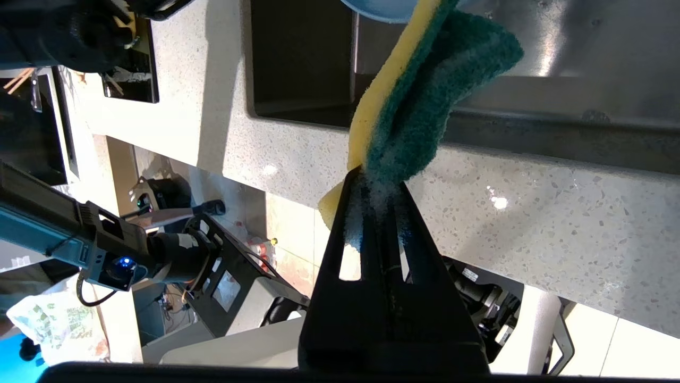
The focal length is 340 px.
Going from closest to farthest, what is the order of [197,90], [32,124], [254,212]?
[197,90] < [32,124] < [254,212]

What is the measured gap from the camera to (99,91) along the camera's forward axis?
86.2 centimetres

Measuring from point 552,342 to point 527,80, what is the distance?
2.526ft

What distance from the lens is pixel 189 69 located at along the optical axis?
54.6cm

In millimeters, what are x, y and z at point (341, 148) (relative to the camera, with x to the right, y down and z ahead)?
(-1, -46, 370)

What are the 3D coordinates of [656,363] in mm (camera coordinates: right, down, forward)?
(823, 451, 885)

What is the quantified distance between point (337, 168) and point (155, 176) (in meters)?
2.935

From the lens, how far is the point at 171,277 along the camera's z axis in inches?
22.70

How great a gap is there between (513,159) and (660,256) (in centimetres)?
10.7

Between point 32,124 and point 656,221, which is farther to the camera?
point 32,124

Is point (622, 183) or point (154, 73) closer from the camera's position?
point (622, 183)

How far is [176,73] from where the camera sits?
1.891ft

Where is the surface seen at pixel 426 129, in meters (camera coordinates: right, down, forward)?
(0.027, -0.019, 0.108)

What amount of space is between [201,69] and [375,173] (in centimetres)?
50.5

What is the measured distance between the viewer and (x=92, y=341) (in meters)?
1.399

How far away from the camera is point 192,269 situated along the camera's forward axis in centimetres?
60.2

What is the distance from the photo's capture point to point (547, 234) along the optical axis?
0.255m

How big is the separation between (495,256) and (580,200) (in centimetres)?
7.8

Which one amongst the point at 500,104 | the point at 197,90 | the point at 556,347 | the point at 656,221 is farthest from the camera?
the point at 556,347

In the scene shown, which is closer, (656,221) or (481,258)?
(656,221)

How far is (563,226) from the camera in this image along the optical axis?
247 millimetres

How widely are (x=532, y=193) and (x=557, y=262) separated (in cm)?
5.5

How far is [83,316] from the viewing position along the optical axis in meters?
1.348
